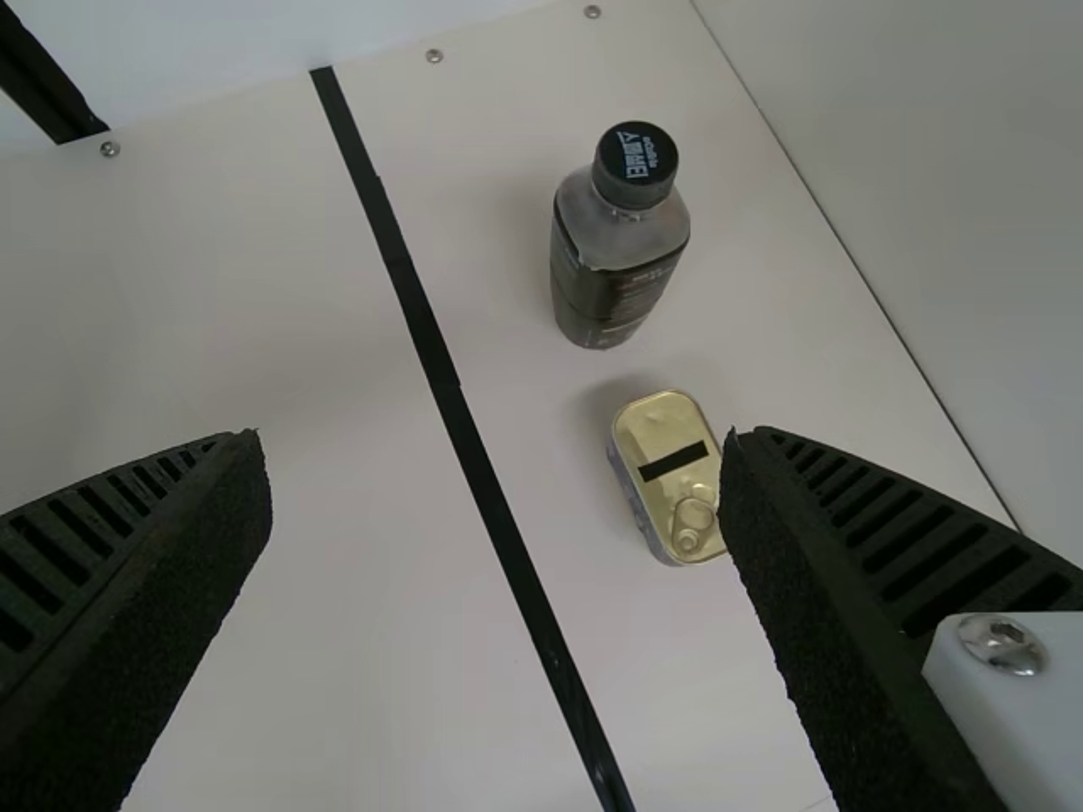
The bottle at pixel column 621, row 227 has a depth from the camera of 333 millimetres.
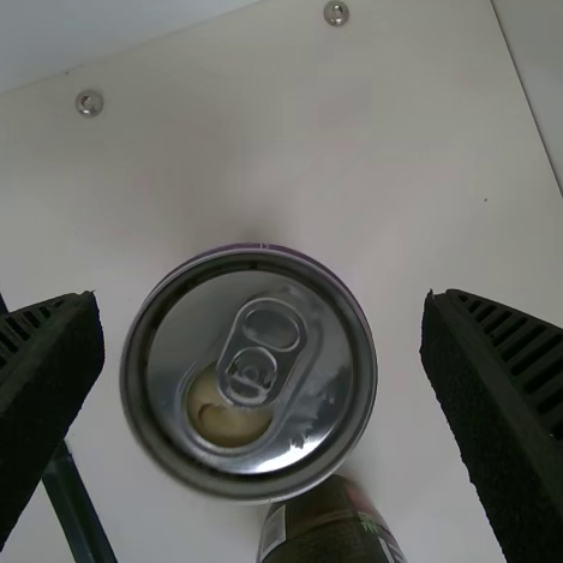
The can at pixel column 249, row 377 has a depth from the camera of 101 millimetres.
